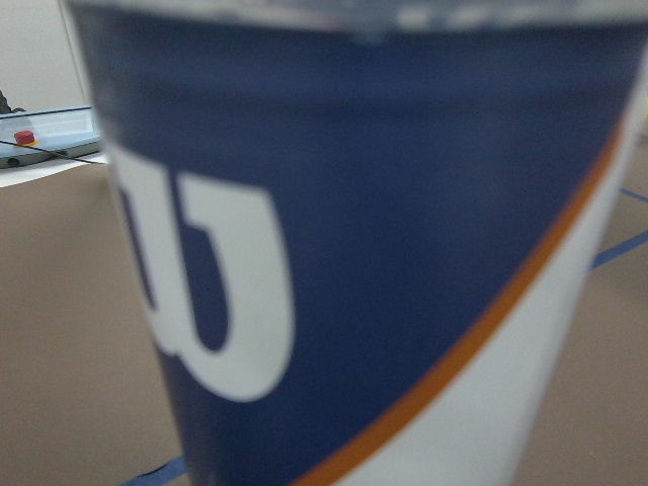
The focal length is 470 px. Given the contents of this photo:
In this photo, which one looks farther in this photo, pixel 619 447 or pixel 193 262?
pixel 619 447

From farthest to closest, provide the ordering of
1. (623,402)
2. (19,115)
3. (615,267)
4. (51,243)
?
(19,115) > (51,243) > (615,267) > (623,402)

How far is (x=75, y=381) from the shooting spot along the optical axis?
270 mm

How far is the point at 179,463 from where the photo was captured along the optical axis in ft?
0.744

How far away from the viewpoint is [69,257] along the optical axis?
37.8 centimetres

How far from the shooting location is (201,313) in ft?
0.513

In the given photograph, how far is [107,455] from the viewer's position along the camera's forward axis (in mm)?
230

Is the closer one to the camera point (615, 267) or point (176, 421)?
point (176, 421)

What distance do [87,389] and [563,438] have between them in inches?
10.12

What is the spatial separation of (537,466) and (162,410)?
19.2 centimetres

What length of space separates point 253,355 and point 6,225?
38.7 centimetres

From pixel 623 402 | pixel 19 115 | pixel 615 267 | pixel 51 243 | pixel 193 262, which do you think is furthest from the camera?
pixel 19 115

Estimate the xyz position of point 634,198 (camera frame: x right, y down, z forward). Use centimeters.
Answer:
(30.8, -4.6, 46.5)

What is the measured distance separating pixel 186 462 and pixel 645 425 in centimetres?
23.5

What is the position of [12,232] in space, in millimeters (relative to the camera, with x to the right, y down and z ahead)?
(-272, -11, 409)

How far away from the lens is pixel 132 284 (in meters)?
0.347

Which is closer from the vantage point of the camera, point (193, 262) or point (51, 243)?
point (193, 262)

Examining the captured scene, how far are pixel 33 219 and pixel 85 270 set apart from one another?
0.381ft

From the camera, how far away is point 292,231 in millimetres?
134

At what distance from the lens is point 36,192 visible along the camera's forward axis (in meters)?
0.476

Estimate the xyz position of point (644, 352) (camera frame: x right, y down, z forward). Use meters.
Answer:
(0.198, 0.067, 0.288)

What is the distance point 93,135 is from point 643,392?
882 millimetres

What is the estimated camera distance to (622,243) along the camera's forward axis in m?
0.396
